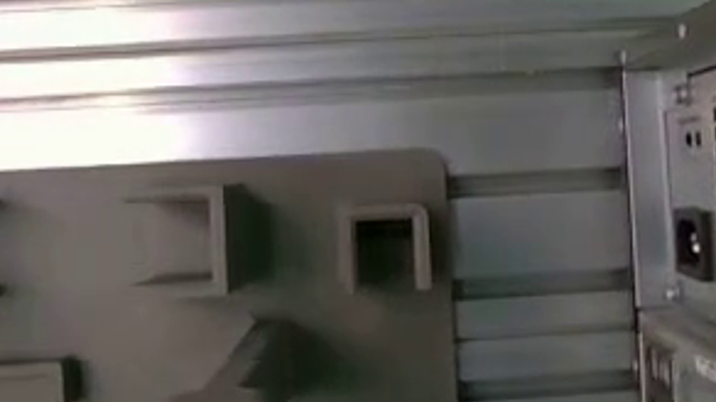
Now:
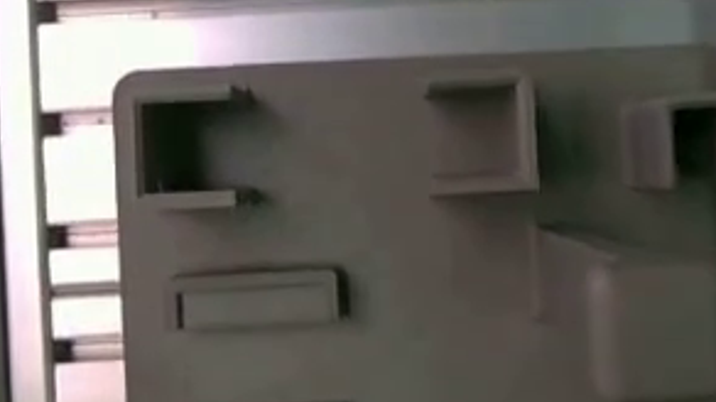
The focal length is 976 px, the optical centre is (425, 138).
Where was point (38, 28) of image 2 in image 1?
out of view
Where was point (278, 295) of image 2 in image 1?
[9, 386]
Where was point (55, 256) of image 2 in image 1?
out of view
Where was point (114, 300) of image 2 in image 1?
out of view
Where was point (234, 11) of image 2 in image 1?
out of view
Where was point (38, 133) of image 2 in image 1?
out of view
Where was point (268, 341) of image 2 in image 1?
out of view
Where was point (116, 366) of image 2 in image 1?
out of view
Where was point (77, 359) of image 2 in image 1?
out of view
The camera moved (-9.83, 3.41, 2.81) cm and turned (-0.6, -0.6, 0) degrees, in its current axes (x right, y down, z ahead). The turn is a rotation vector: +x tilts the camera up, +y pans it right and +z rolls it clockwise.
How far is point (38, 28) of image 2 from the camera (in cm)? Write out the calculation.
Match in image 1: out of view, so can't triangulate
Depth by eye ~ 34.3 cm
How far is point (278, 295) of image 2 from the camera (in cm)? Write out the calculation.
Match in image 1: (9, 386)
Lens distortion: small
With the camera's turn undone = (9, 386) rotated by (0.6, 0.6, 0) degrees = (22, 374)
Parallax in x = 22 - 278 = -256 px
Pixels from centre = 22 - 425 = -403 px
Depth = (focal length * move right - pixels from centre * move ahead) / parallax = (976 * (-9.83) - (-403) * 2.81) / (-256) = (-9594.08 - (-1132.43)) / (-256) = -8461.65 / (-256) = 33.1 cm
